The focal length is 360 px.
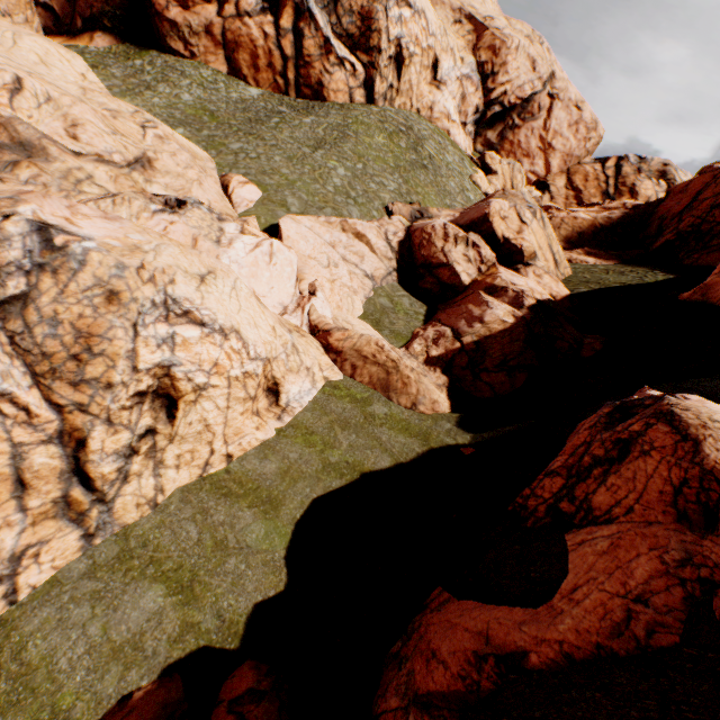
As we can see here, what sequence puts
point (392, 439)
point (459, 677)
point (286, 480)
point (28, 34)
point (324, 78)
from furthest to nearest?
point (324, 78) → point (28, 34) → point (392, 439) → point (286, 480) → point (459, 677)

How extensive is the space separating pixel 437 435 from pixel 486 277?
42.4 feet

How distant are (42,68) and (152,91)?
11.7 metres

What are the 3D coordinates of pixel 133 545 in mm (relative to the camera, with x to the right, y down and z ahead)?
(-6513, 5317, 10344)

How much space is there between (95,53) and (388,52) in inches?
1167

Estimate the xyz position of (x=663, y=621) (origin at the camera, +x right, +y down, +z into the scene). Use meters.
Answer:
(4.89, 4.21, 5.80)

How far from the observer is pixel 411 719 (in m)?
7.10

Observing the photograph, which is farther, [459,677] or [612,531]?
[612,531]

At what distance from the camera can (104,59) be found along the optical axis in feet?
112

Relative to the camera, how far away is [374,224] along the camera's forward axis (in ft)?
84.9

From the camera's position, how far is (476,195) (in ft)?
141

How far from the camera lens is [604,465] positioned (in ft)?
28.8

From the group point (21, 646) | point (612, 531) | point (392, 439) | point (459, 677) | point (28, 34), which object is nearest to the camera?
point (459, 677)

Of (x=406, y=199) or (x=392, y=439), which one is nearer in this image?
(x=392, y=439)

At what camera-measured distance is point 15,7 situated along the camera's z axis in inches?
1079

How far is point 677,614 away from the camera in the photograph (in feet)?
19.1

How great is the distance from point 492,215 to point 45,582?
28.2m

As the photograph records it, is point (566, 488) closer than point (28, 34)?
Yes

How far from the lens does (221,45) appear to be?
36438mm

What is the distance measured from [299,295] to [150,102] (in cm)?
2712

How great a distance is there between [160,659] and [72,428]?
600 centimetres

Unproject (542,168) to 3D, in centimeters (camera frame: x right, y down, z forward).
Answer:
(3117, -3270, 6138)

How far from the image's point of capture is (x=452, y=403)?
17.1 m
